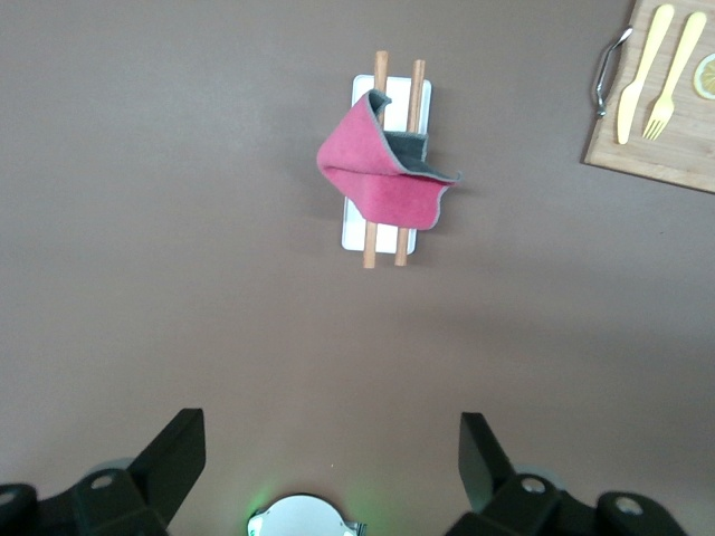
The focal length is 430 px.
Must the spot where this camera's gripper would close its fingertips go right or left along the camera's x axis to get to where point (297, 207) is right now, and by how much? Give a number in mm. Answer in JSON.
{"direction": "left", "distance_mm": 81}

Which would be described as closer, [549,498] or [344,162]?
[549,498]

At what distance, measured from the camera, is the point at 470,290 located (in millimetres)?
646

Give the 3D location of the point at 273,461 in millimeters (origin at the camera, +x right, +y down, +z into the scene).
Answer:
(-144, 311, 708)

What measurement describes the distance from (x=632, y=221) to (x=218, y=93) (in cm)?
61.6

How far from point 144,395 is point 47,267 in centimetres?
24.5

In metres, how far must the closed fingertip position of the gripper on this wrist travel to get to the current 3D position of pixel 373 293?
0.487

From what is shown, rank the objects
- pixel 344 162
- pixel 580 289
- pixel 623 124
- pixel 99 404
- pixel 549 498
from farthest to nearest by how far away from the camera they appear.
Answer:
pixel 99 404
pixel 580 289
pixel 623 124
pixel 344 162
pixel 549 498

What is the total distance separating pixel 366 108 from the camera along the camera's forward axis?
0.440m

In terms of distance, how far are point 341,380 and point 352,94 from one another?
422mm

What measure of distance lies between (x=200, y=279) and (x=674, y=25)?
0.730 metres

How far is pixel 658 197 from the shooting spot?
0.615 metres

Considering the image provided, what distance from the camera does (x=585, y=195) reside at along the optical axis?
615mm

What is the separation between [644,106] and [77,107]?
30.56 inches

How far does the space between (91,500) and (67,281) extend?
0.675 metres

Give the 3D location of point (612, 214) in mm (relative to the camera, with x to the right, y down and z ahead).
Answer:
(363, -84, 620)

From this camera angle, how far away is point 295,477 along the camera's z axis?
2.342ft

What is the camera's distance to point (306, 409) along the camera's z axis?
689 mm

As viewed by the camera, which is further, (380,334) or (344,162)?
(380,334)

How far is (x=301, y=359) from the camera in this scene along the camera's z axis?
67.2 cm

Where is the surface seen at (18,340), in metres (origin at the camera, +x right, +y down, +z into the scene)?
(-0.536, 0.105, 0.671)

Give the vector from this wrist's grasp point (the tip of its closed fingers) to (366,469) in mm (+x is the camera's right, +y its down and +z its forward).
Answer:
(20, 261, 545)

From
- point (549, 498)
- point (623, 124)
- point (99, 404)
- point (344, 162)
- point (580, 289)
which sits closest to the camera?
point (549, 498)

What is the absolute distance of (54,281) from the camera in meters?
0.652

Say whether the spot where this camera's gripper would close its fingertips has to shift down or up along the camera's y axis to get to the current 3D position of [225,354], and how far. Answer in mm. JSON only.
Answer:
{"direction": "down", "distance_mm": 65}

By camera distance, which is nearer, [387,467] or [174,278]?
[174,278]

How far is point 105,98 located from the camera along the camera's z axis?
0.597 metres
